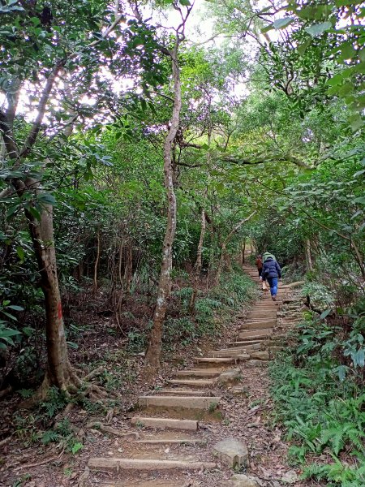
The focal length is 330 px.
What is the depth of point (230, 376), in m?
5.371
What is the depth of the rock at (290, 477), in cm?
312.3
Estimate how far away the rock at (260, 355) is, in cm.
620.3
